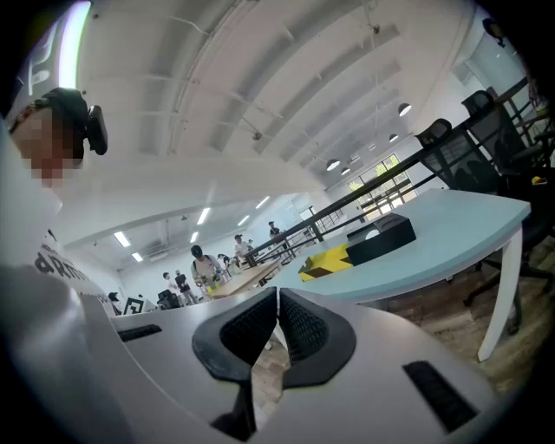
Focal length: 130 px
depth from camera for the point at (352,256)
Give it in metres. 0.44 m
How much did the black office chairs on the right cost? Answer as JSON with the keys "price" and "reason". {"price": null, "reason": "a photo can't show what the chairs cost"}
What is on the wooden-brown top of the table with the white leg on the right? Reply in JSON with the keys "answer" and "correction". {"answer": "a black and yellow box-like object", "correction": "the tabletop is pale blue, not wooden-brown"}
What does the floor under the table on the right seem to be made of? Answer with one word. Wood
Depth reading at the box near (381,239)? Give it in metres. 0.38 m
